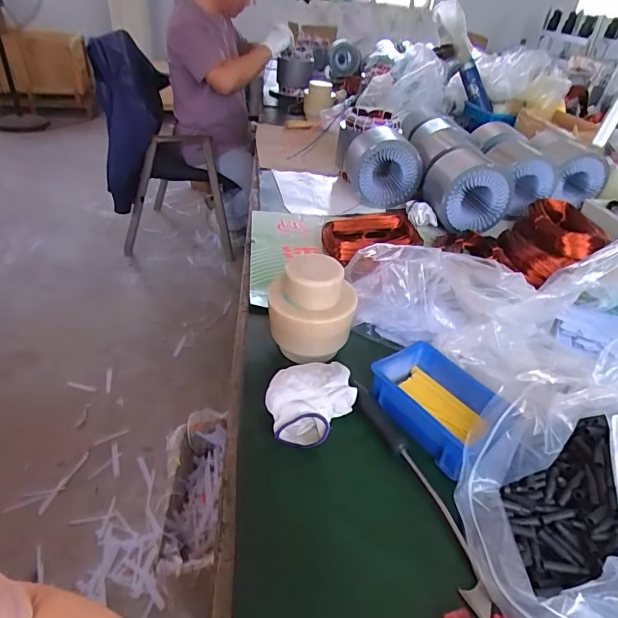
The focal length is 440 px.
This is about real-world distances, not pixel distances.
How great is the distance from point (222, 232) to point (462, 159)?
1.75m

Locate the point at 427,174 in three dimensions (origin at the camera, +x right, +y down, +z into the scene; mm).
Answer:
(285, -325, 1056)

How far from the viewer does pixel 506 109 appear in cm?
176.2

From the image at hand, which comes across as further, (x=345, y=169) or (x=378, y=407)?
(x=345, y=169)

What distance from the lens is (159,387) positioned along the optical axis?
5.238ft

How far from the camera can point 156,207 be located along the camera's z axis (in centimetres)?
275.1

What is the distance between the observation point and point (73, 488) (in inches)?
50.00

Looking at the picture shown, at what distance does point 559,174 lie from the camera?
1105 millimetres

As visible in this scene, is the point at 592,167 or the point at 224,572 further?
the point at 592,167

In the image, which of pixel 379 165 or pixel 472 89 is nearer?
pixel 379 165

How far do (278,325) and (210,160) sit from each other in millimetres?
1762

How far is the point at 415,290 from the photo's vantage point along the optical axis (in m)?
0.61

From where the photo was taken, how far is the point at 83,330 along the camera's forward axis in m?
1.73

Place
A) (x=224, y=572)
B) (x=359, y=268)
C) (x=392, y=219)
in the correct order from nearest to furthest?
(x=224, y=572) < (x=359, y=268) < (x=392, y=219)

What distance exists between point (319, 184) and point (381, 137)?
0.755 ft

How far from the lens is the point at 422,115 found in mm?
1364

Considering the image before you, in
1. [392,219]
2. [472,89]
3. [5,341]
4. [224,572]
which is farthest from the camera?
[472,89]

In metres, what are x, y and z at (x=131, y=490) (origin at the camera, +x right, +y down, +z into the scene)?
(-0.525, 0.535, 1.292)

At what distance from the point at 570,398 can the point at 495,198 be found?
2.295 ft

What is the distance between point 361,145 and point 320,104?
2.677 ft

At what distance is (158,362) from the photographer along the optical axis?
1.67 m

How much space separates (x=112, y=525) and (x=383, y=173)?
1157 mm

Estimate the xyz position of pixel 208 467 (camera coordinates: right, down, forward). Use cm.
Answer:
(-26.4, 41.4, 114.6)
